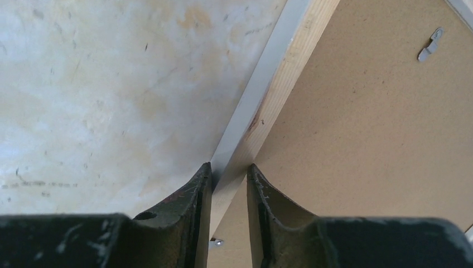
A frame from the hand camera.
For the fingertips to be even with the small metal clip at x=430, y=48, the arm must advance 68 mm.
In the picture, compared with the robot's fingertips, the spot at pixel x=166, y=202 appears lower.
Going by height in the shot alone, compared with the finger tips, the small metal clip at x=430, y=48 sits higher.
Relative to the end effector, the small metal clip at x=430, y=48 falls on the right.
